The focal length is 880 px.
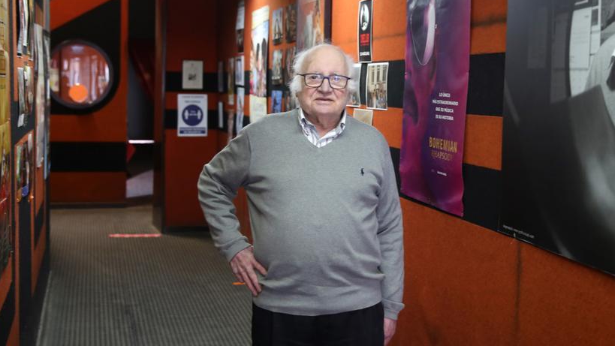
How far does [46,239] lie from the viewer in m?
6.84

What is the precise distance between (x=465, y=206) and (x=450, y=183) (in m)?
0.14

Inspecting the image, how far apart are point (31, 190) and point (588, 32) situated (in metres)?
3.56

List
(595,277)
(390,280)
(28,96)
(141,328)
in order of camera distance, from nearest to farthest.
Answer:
(595,277) → (390,280) → (28,96) → (141,328)

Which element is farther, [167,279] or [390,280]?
[167,279]

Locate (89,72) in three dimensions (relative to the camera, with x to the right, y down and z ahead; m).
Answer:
(-2.64, -1.22, 10.89)

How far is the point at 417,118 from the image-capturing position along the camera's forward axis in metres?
3.33

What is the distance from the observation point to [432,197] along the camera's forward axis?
324 centimetres

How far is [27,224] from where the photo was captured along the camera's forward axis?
15.4 feet

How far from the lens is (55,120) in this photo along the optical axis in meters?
10.7

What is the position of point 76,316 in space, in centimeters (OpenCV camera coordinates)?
(-149, 93, 575)

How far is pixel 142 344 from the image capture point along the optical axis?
516cm

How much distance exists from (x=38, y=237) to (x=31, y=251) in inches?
33.4

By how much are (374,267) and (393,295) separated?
0.14 metres

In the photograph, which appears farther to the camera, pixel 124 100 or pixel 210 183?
pixel 124 100

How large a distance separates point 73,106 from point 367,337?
8.83 metres

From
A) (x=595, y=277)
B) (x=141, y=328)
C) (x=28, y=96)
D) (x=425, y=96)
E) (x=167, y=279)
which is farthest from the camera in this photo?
(x=167, y=279)

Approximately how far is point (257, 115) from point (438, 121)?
382 cm

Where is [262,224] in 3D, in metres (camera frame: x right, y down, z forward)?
(-0.13, 0.15, 2.49)

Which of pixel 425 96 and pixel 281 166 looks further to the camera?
pixel 425 96

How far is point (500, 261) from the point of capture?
267 cm

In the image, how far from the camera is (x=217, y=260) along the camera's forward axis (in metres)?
7.69

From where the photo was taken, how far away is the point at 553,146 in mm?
2296
